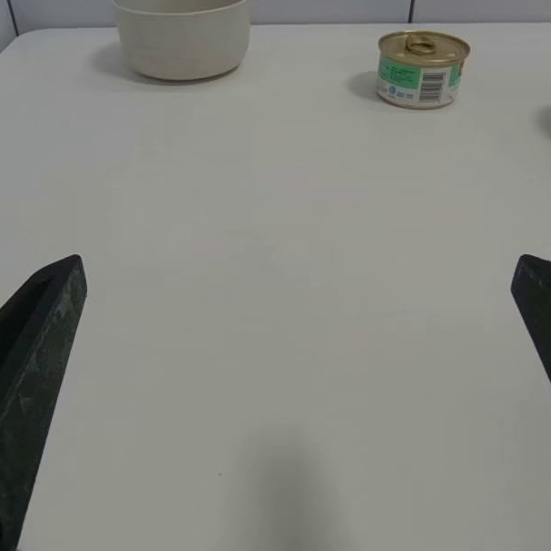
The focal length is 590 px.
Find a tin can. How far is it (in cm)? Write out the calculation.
Position in the image: (422, 54)
Opposite edges: (378, 67), (461, 72)
Size in pixels = sqrt((461 - 378)**2 + (72 - 67)**2) = 83 px
Physical size ~ 5.9 cm
Distance from the camera = focal length * physical size / size in pixels = 590 * 5.9 / 83 = 41.9 cm
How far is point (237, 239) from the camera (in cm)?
31.2
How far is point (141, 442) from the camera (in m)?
0.22
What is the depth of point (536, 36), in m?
0.55
